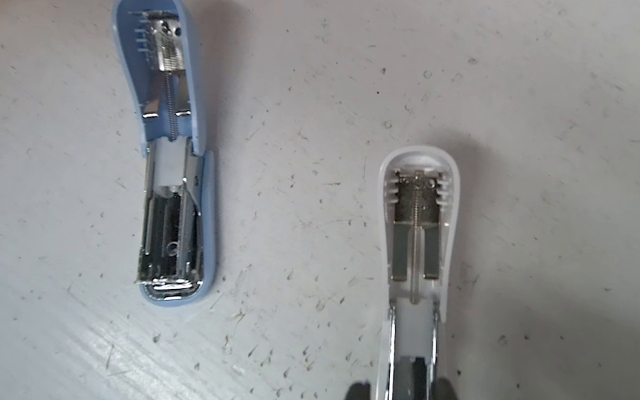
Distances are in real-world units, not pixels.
The distance separating the point at (443,85) and the point at (442,70) is roughly seven millimetres.
The camera depth at the point at (324,285) is one hundred seventy-one millimetres.
By my estimate, the point at (443,85) is one hundred seventy-seven millimetres from the camera.
